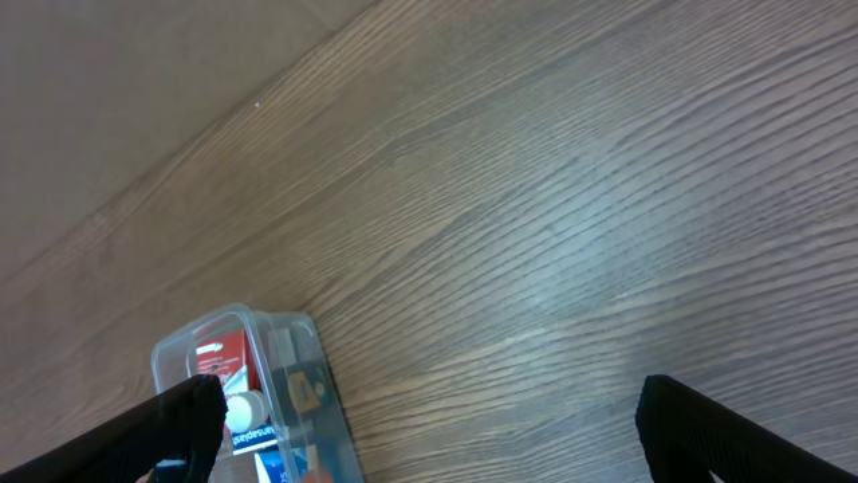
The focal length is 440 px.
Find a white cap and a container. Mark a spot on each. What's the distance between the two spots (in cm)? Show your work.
White cap: at (246, 404), depth ≈ 39.6 cm
Container: at (296, 387), depth ≈ 40.2 cm
Difference across the image ≈ 4.7 cm
Depth difference = 40.2 − 39.6 = 0.6 cm
Distance = √(difference across the image² + depth difference²) = √(4.7² + 0.6²) = 4.7 cm
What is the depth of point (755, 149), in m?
0.321
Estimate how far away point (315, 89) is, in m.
0.494
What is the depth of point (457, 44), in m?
0.427
